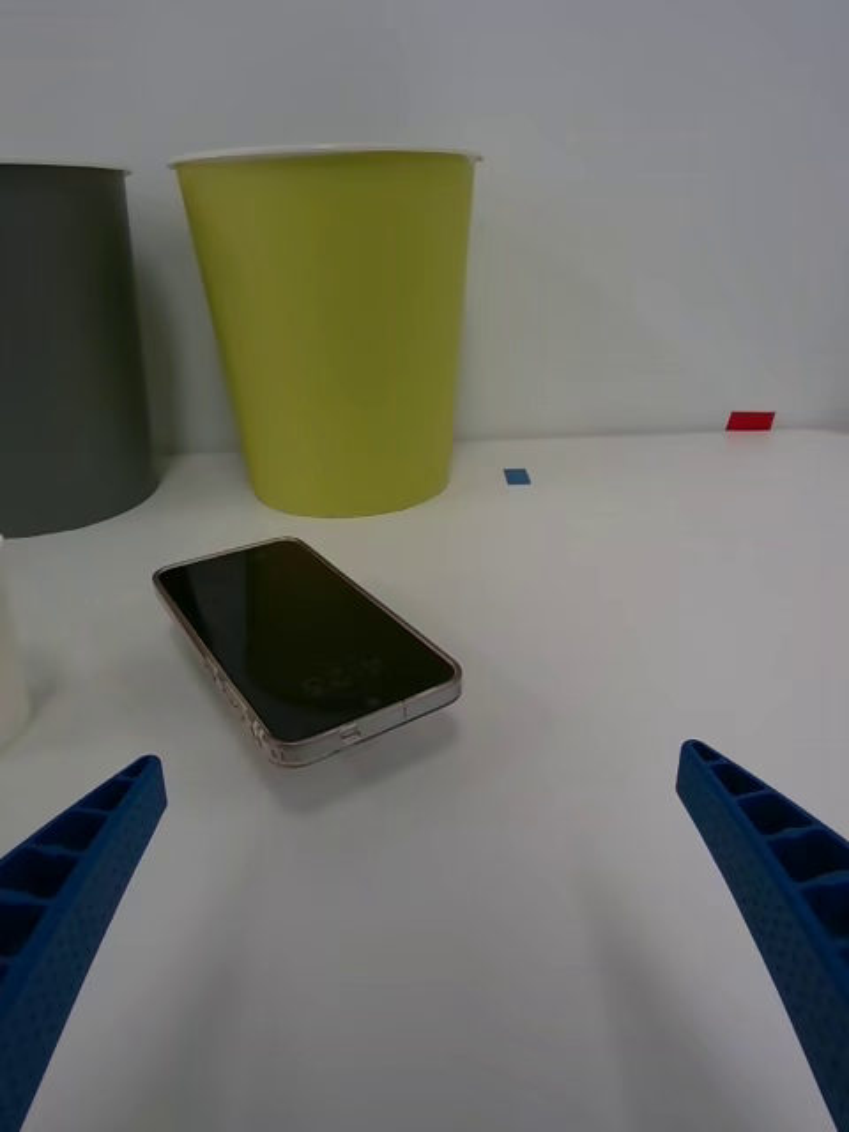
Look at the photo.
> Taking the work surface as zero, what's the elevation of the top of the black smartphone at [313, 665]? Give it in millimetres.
approximately 41mm
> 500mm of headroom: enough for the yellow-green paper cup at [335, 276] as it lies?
yes
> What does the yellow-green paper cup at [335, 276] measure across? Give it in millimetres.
approximately 167mm
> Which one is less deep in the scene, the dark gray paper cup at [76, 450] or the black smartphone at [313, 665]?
the black smartphone
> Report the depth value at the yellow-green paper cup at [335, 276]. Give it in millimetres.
approximately 413mm
